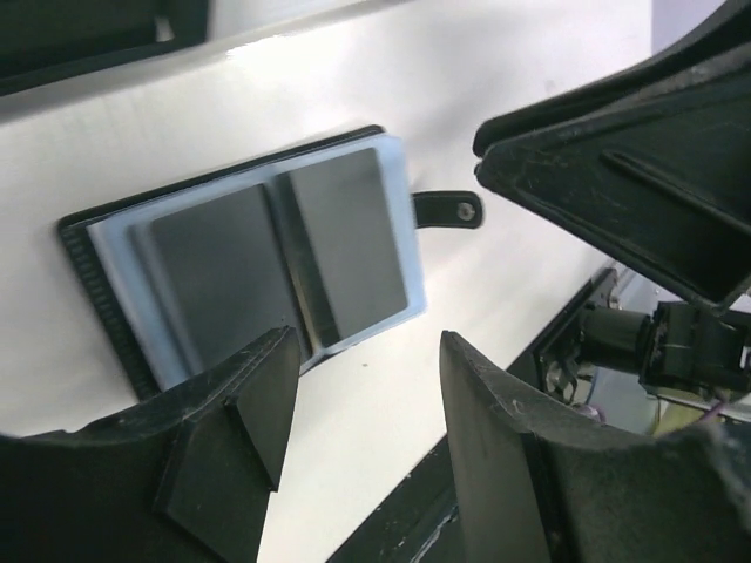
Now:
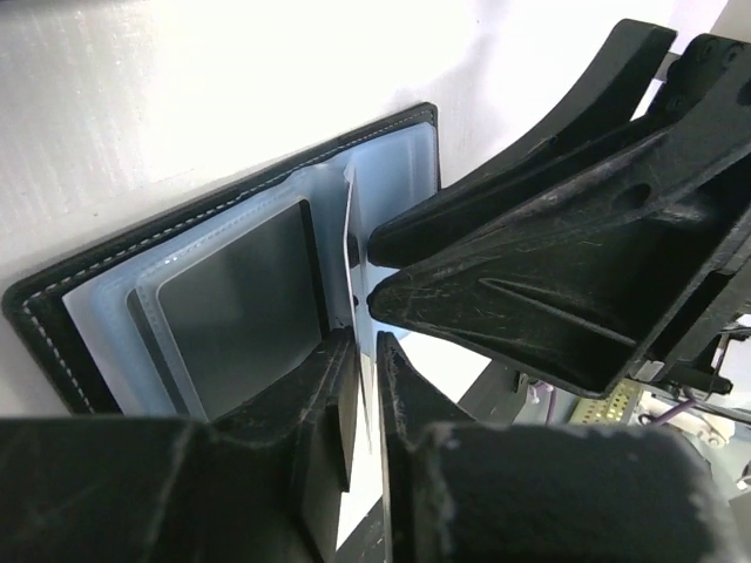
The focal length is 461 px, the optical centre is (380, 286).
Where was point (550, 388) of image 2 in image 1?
[596, 412]
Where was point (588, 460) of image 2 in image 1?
on the gripper
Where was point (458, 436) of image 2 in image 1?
on the gripper
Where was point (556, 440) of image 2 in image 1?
on the gripper
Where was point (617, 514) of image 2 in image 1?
on the gripper
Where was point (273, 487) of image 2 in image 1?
on the gripper
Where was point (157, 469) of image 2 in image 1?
on the gripper
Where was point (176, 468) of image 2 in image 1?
on the gripper
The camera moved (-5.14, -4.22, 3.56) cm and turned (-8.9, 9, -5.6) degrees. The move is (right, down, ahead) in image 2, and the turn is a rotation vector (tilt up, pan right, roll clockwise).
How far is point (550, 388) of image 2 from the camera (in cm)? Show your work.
In image 1: (596, 412)
Lens distortion: small
With the camera's turn undone = (596, 412) rotated by (8.9, -9, 5.6) degrees = (499, 348)
Shift in x = 499 - 550 = -51 px
Pixels from centre = 499 - 380 = 119 px
Depth = (focal length * move right - pixels from centre * move ahead) / shift = (461 * (-5.14) - 119 * 3.56) / (-51) = (-2369.54 - 423.64) / (-51) = -2793.18 / (-51) = 54.8 cm
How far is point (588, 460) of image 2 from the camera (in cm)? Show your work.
In image 1: it moves with the camera, so can't triangulate
Estimated depth: about 3.2 cm
